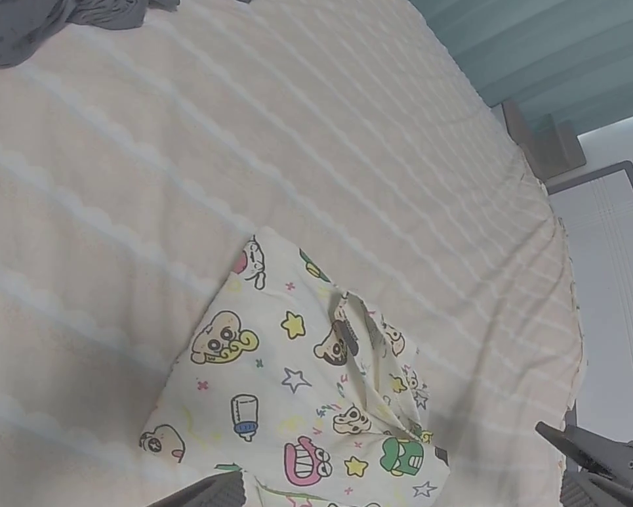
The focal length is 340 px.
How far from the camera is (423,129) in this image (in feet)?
2.318

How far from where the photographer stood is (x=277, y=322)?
0.267 m

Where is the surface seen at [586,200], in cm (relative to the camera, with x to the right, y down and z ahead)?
(116.6, -28.4, 120.6)

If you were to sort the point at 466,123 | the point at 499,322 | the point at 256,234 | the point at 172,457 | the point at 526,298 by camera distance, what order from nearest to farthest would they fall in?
the point at 172,457
the point at 256,234
the point at 499,322
the point at 526,298
the point at 466,123

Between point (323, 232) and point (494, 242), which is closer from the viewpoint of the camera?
point (323, 232)

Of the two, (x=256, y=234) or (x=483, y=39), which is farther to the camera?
(x=483, y=39)

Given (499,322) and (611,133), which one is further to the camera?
(611,133)

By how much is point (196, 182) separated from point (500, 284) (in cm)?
66.5

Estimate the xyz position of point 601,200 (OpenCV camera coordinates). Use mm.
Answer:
(1201, -283, 1148)

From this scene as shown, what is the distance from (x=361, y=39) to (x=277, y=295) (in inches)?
24.71

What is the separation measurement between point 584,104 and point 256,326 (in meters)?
1.925

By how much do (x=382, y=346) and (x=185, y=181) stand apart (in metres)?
0.245

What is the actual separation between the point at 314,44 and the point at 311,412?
1.820 ft

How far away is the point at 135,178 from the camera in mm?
299

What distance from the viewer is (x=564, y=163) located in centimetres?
133.8

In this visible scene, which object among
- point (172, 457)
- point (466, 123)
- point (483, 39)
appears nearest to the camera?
point (172, 457)

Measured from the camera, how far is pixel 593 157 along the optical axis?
1.283 m

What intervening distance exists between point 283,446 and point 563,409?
85.1 centimetres

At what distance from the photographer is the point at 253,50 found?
448 mm

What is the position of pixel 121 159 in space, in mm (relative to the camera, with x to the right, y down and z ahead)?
(-176, -86, 295)

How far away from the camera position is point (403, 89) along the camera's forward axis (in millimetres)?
716

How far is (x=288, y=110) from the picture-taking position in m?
0.452

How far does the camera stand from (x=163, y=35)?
1.195 feet
